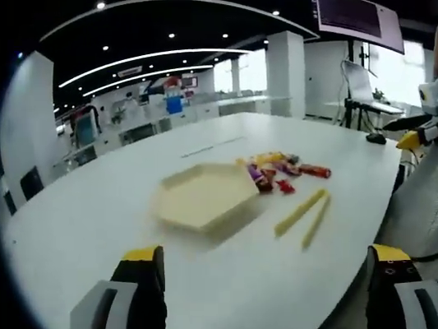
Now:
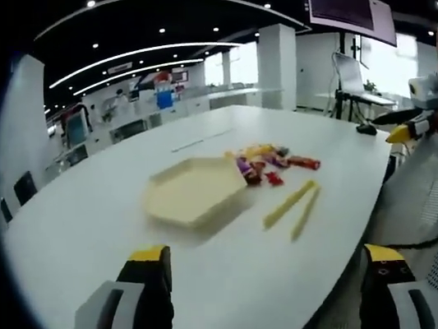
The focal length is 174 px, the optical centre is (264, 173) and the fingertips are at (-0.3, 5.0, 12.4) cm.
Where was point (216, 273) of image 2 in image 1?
[227, 279]
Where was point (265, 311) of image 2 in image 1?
[274, 318]
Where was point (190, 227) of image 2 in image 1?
[201, 232]
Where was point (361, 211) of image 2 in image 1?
[370, 221]
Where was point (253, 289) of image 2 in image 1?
[263, 296]
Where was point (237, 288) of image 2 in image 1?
[247, 294]
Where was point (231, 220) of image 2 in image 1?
[243, 226]
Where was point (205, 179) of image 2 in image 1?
[216, 185]
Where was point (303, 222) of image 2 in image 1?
[314, 231]
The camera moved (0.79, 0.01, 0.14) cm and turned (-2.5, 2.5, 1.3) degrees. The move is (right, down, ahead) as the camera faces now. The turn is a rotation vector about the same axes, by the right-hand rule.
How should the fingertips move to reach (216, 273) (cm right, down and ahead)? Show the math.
In image 1: (227, 279)
Lens distortion: too large to triangulate
Depth ≈ 18.0 cm
Right of the camera ≈ -5.8 cm
Down from the camera ≈ 12.1 cm
Offset = (right, down, depth) − fingertips = (-5.8, 12.1, 18.0) − (-0.3, 5.0, 12.4) = (-5.5, 7.1, 5.6) cm
Between the fingers? no
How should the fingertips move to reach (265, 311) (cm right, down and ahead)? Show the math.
In image 1: (274, 318)
Lens distortion: too large to triangulate
Depth ≈ 13.9 cm
Right of the camera ≈ 0.1 cm
Down from the camera ≈ 14.3 cm
Offset = (right, down, depth) − fingertips = (0.1, 14.3, 13.9) − (-0.3, 5.0, 12.4) = (0.4, 9.3, 1.5) cm
Between the fingers? no
